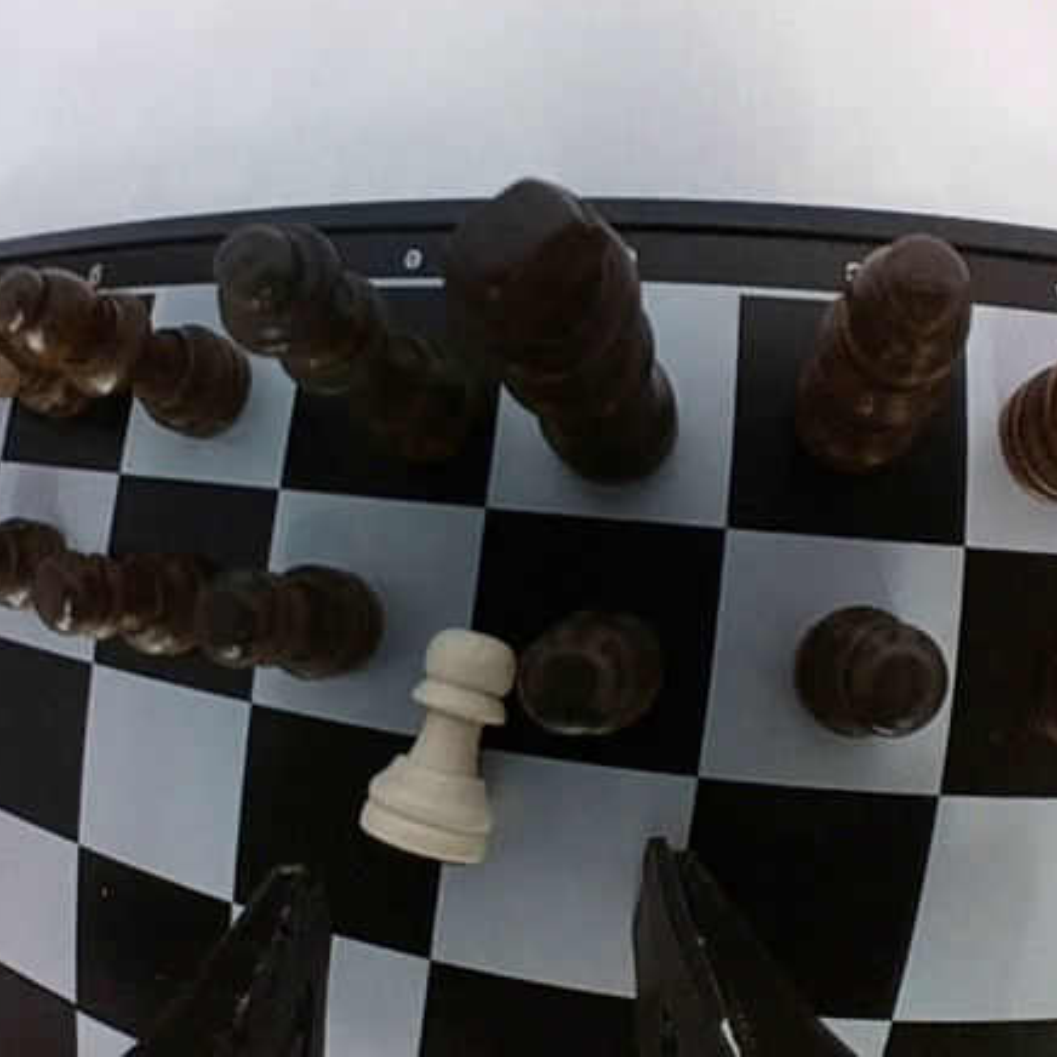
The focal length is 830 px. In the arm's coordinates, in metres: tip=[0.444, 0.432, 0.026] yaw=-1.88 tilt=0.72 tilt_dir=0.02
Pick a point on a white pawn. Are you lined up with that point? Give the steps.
White pawn: at (425, 808)
Where the gripper would land if lowered straight down: (498, 884)
Offset right in the image ≈ -0.004 m
Offset up in the image ≈ 0.013 m
Image right, in the arm's axes = (cos(yaw), sin(yaw)) = (cos(-1.88), sin(-1.88)) = (-0.304, -0.953)
Image up, in the arm's axes = (-sin(yaw), cos(yaw)) = (0.953, -0.304)
Move = offset right × image right + offset up × image up = -0.004 × (-0.304, -0.953) + 0.013 × (0.953, -0.304) = (0.014, 0.000) m
New position = tip + move = (0.444, 0.432) + (0.014, 0.000) = (0.458, 0.432) m
Length of the move = √(0.014² + 0.000²) = 0.014 m
Lined up (within 0.02 m)? 0.014 < 0.02, so yes
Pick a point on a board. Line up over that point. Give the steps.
Board: at (71, 813)
Where the gripper would land if lowered straight down: (498, 884)
Offset right in the image ≈ -0.074 m
Offset up in the image ≈ 0.004 m
Image right, in the arm's axes = (cos(yaw), sin(yaw)) = (cos(-1.88), sin(-1.88)) = (-0.304, -0.953)
Image up, in the arm's axes = (-sin(yaw), cos(yaw)) = (0.953, -0.304)
Move = offset right × image right + offset up × image up = -0.074 × (-0.304, -0.953) + 0.004 × (0.953, -0.304) = (0.026, 0.069) m
New position = tip + move = (0.444, 0.432) + (0.026, 0.069) = (0.470, 0.501) m
Length of the move = √(0.026² + 0.069²) = 0.074 m
Lined up before the move (within 0.02 m)? 0.074 ≥ 0.02, so no
